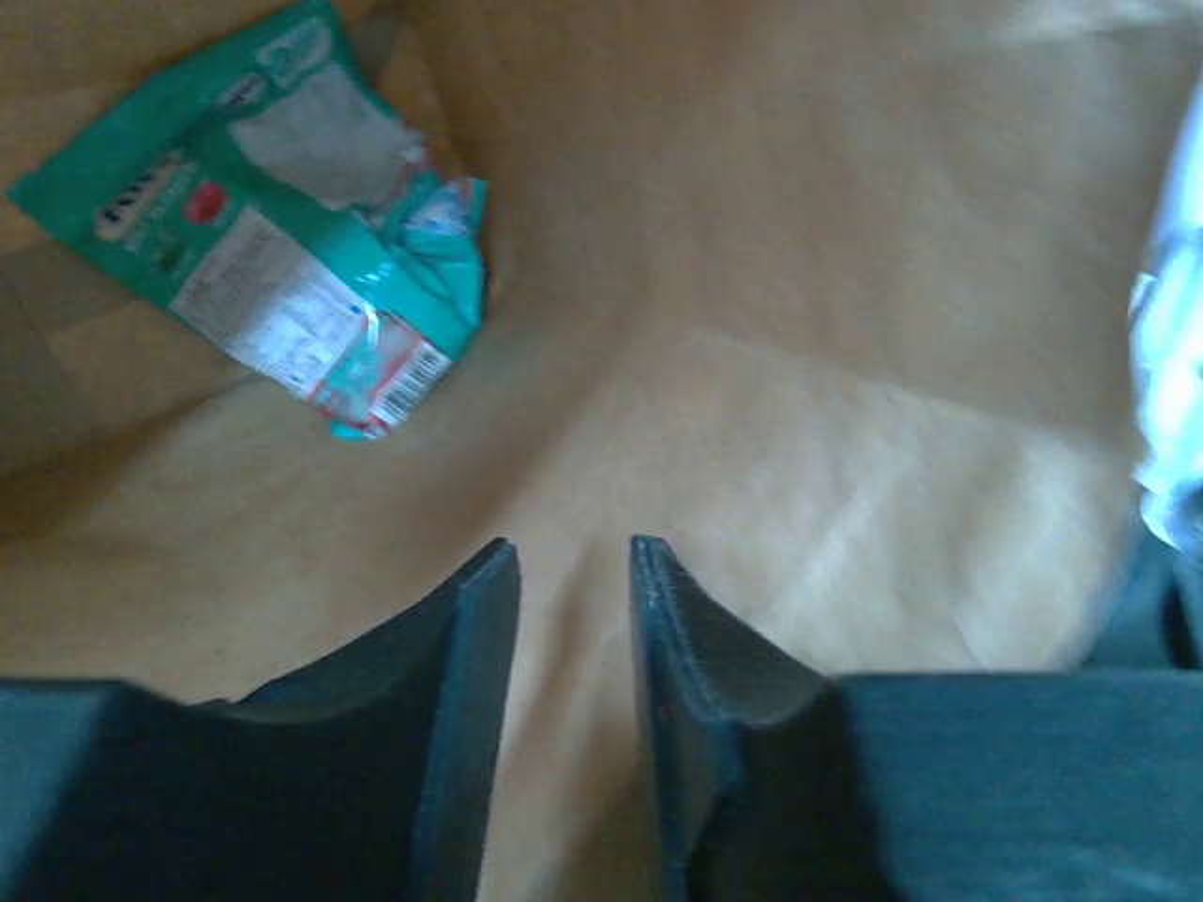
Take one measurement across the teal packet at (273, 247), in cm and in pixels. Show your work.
Physical size ≈ 12.0 cm
Edge pixels: (185, 323), (412, 128)
Size in pixels = √((412 - 185)² + (323 - 128)²) = 299 px
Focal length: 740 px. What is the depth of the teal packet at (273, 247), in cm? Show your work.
Depth = focal length × physical size / size in pixels = 740 × 12.0 / 299 = 29.7 cm
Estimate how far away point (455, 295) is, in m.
0.31
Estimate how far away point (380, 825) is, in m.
0.06
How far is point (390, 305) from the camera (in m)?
0.29
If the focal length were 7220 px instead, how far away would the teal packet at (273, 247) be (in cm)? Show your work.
Depth = focal length × physical size / size in pixels = 7220 × 12.0 / 299 = 289.8 cm
